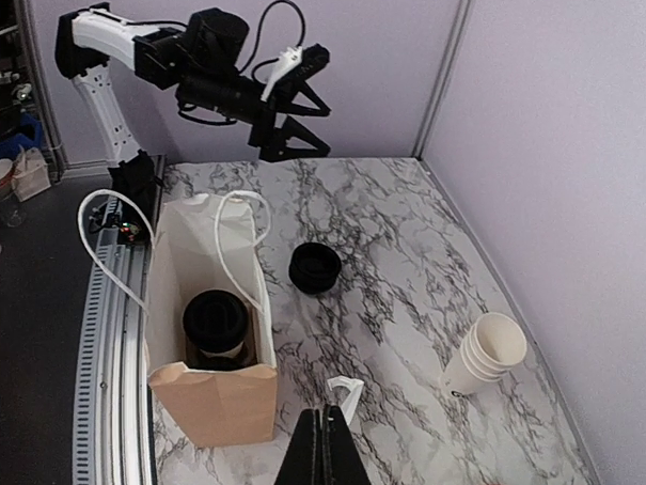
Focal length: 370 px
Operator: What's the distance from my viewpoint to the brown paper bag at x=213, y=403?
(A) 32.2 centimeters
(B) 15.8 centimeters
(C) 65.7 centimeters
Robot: A
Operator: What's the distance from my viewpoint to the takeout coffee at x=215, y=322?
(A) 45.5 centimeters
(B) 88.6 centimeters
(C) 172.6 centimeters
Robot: A
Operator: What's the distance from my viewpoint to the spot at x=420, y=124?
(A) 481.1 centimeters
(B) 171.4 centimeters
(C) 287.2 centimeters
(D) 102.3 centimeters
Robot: D
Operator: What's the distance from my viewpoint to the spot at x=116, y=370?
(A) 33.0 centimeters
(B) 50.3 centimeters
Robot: B
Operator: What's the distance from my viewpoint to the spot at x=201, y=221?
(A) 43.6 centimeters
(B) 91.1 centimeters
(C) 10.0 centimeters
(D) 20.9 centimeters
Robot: A
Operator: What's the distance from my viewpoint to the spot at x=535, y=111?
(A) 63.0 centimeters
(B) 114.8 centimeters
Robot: A
